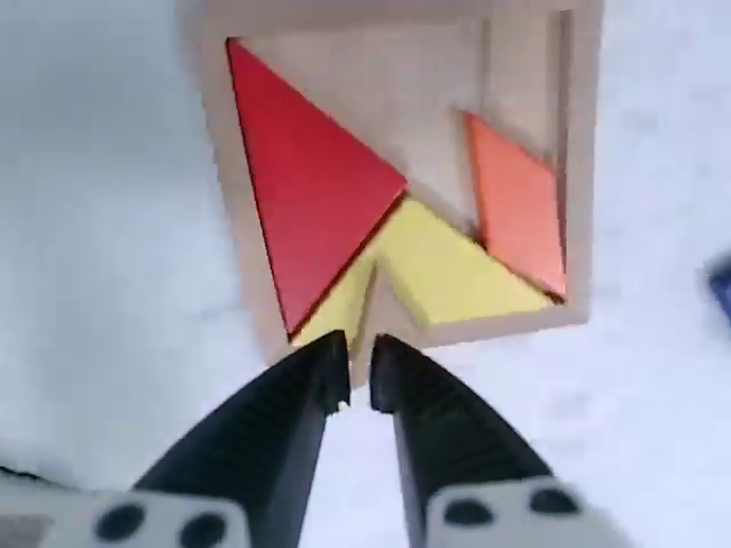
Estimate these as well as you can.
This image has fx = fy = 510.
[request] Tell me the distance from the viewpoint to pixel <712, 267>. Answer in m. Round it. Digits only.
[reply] 0.19
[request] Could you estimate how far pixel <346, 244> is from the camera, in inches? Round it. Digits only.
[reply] 7
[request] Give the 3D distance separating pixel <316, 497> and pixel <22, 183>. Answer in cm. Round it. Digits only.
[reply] 16
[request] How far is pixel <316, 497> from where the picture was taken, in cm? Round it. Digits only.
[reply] 22
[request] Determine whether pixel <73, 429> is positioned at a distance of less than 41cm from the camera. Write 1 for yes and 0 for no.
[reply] 1
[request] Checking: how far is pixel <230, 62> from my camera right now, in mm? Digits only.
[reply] 154
